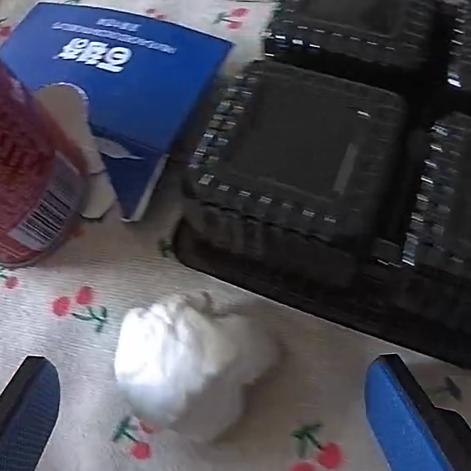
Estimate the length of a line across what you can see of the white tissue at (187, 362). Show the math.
True size ≈ 3.5 cm
Endpoints: (123, 322), (243, 398)
Size in pixels = √((243 - 123)² + (398 - 322)²) = 142 px
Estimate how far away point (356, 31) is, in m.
0.12
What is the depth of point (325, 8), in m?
0.13
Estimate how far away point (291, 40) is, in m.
0.13
